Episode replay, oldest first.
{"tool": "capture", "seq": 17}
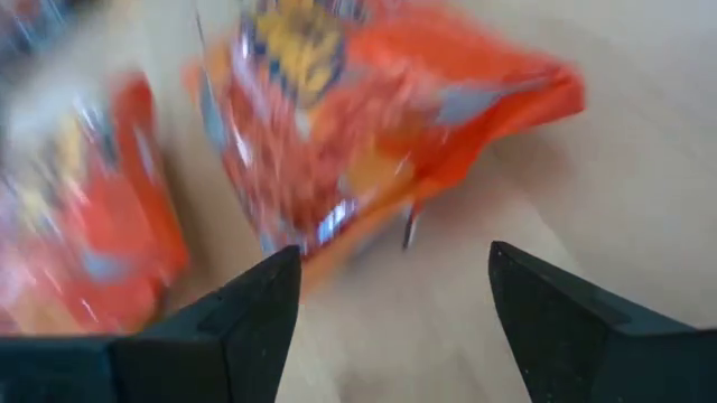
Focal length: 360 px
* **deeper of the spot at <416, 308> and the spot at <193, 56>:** spot at <193, 56>
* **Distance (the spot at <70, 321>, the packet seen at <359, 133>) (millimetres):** 141
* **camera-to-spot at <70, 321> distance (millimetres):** 148
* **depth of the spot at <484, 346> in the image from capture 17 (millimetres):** 118
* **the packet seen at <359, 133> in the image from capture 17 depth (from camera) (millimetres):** 119
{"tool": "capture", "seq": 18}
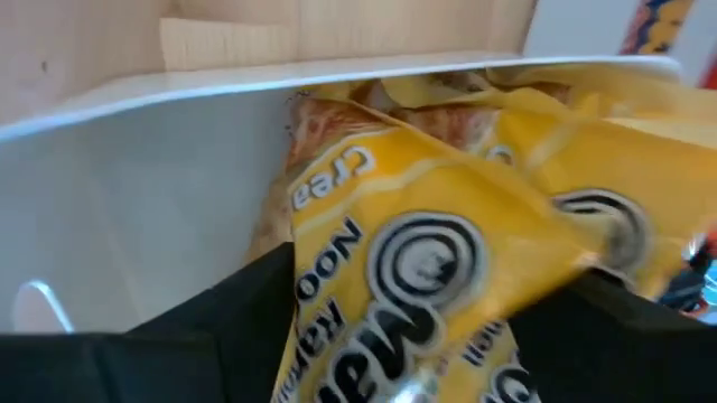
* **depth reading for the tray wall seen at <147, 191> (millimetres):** 139
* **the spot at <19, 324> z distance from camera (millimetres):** 136
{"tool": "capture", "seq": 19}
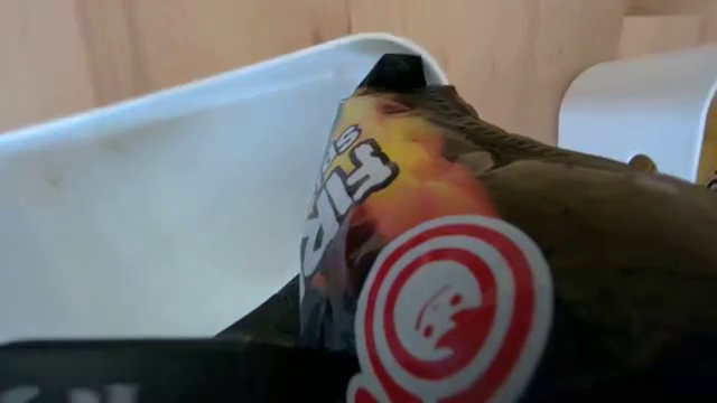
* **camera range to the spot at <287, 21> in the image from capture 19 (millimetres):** 163
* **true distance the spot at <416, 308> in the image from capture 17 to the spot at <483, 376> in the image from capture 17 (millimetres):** 30
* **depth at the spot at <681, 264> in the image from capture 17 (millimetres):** 104
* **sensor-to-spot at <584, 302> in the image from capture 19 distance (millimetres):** 43
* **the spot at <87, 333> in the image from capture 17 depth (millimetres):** 148
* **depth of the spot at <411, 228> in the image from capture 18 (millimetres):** 76
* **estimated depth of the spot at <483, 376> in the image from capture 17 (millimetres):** 116
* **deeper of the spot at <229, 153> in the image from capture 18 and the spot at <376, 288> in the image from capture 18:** spot at <229, 153> in the image from capture 18
